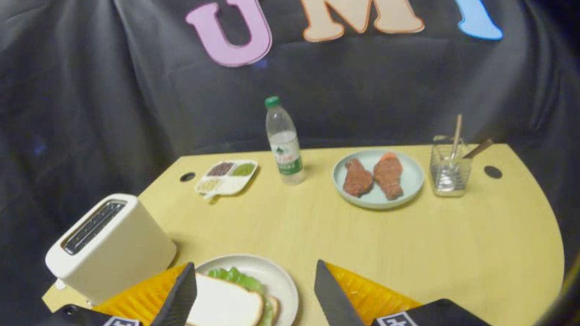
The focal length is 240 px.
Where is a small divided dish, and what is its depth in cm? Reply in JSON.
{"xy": [227, 178], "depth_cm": 63.2}
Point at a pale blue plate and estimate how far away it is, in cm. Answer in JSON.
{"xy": [409, 185], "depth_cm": 44.0}
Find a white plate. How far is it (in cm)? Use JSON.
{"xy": [284, 291], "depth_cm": 31.3}
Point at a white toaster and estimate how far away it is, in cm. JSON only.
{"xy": [110, 247], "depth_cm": 29.8}
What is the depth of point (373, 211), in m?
0.423
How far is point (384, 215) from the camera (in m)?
0.404
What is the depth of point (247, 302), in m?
0.284
